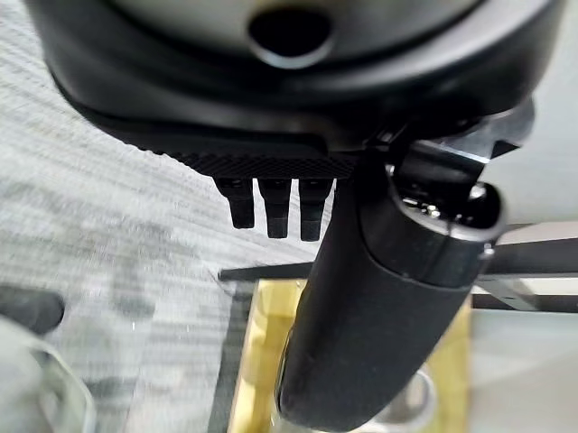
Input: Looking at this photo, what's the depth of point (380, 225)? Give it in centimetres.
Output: Roughly 5.9 centimetres.
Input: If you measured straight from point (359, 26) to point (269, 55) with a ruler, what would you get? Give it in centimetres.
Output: It's about 1.5 centimetres.
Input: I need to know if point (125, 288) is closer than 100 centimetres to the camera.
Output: yes
